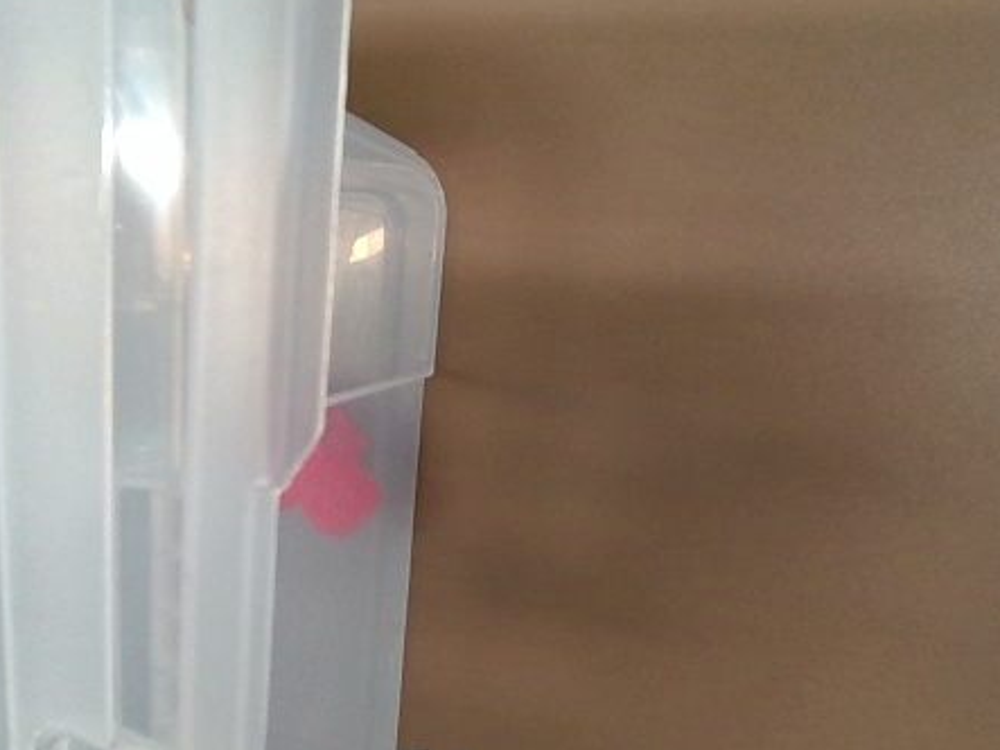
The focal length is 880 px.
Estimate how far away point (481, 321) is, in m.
0.293
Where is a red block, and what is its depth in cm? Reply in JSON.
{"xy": [330, 480], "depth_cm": 28.8}
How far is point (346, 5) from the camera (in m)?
0.134
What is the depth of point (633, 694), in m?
0.295
